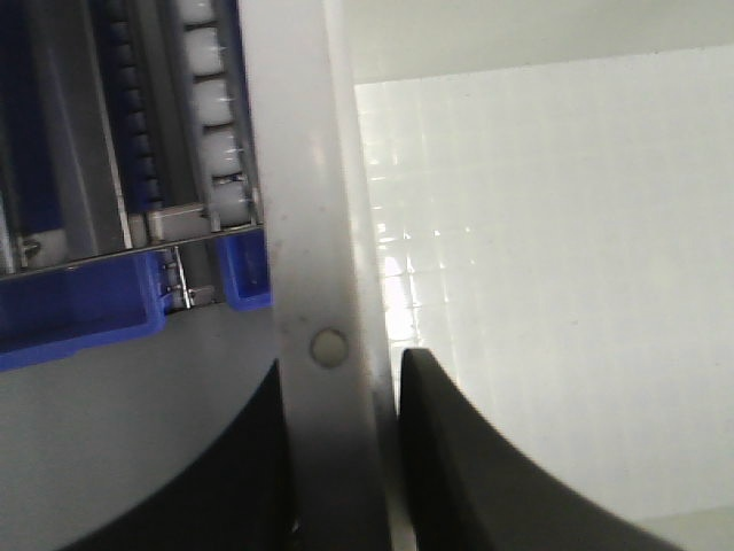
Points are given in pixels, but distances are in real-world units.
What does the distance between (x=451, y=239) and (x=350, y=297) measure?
0.235 meters

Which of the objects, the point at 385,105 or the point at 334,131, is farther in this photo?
the point at 385,105

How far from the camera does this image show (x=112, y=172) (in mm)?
366

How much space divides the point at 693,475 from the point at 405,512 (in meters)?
0.292

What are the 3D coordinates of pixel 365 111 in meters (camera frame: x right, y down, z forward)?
(0.007, -0.078, 0.324)

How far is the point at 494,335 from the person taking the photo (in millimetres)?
314

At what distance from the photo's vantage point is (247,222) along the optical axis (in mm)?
386

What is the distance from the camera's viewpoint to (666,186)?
0.322 meters

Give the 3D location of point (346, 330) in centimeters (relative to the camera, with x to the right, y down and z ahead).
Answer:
(-0.1, 1.2, 8.3)

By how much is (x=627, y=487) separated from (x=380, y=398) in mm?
288

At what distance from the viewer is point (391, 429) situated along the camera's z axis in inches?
3.87

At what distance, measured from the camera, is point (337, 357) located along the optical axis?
0.083m

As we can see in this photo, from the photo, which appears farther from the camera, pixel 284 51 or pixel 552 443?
pixel 552 443

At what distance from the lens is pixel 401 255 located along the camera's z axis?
0.318 meters

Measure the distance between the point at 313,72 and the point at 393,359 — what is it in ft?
0.841

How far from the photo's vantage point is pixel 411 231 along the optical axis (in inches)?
12.50

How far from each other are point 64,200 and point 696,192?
1.263 ft

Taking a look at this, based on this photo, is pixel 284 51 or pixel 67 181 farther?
pixel 67 181

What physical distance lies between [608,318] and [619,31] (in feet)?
0.501

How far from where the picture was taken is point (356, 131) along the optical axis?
0.092 metres

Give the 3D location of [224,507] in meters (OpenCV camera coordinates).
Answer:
(-0.015, 0.030, 0.067)
